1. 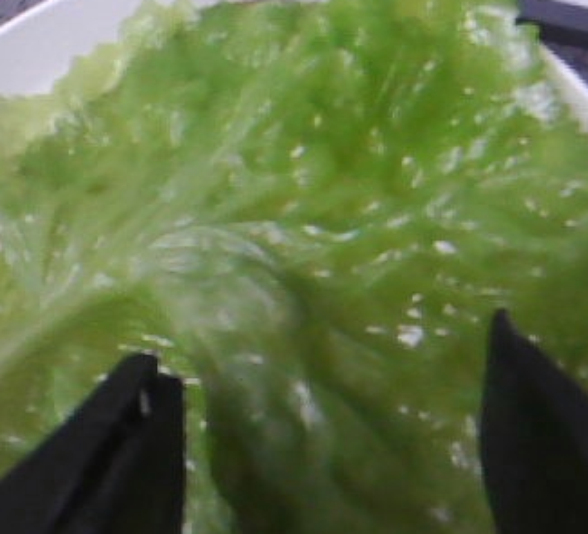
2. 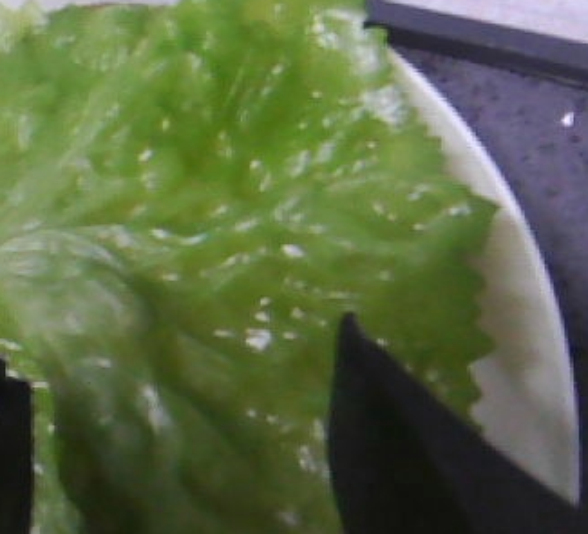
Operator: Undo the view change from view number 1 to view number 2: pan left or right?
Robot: Left.
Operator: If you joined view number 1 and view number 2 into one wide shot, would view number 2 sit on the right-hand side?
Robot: Yes.
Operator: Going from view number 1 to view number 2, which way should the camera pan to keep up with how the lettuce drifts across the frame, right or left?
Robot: Left.
